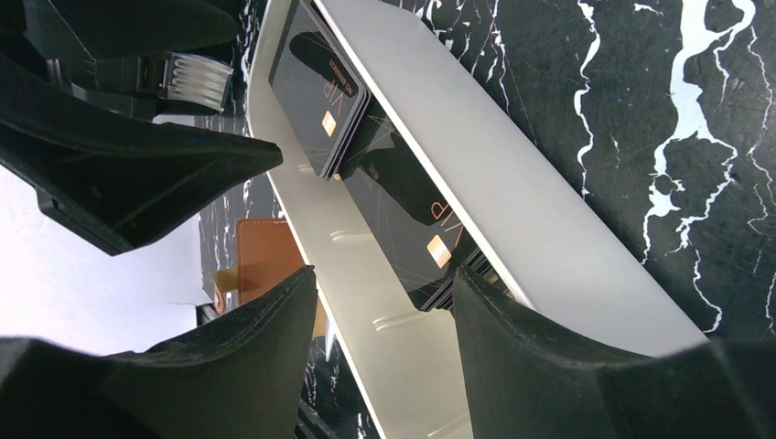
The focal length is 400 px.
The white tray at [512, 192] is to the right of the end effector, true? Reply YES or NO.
YES

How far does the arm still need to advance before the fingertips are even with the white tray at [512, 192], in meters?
Estimated 0.018 m.

